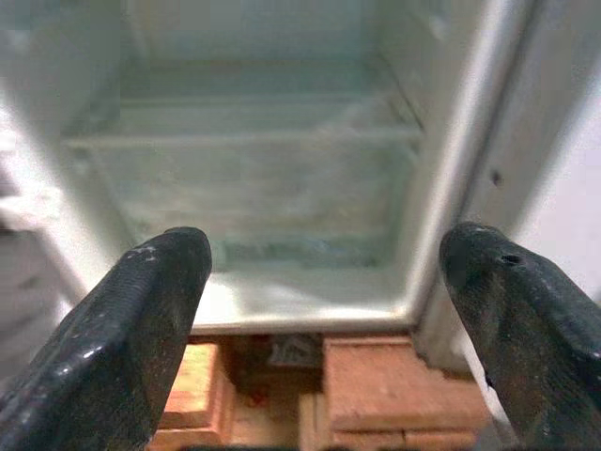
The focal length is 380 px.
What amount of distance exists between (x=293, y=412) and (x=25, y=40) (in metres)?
0.623

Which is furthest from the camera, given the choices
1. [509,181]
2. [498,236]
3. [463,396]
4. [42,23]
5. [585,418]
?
[463,396]

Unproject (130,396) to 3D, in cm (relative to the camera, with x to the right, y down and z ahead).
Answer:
(-2.8, 2.8, 6.2)

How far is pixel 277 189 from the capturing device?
46.1 centimetres

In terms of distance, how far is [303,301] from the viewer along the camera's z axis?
524 millimetres

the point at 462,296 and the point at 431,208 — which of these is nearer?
the point at 462,296

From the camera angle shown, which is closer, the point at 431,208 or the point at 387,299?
the point at 431,208

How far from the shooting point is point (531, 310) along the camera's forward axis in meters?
0.066

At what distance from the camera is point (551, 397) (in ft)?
0.204

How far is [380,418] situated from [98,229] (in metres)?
0.421

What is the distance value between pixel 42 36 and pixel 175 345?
0.427 m

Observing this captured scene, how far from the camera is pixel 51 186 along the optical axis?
0.381m

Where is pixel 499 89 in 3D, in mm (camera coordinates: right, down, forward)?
(144, -98, 280)

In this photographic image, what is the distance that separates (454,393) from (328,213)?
278mm

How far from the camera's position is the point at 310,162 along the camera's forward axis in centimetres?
43.3

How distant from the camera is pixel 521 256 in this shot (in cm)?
7.6

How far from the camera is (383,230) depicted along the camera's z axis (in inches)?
20.46

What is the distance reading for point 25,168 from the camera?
0.349m

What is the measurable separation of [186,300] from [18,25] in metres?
0.396

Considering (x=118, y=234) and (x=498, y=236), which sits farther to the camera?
(x=118, y=234)

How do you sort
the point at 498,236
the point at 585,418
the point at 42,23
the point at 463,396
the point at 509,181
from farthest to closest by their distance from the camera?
the point at 463,396 > the point at 42,23 > the point at 509,181 > the point at 498,236 > the point at 585,418

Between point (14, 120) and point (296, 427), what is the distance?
578 mm

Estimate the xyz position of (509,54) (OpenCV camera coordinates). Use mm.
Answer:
(142, -117, 263)
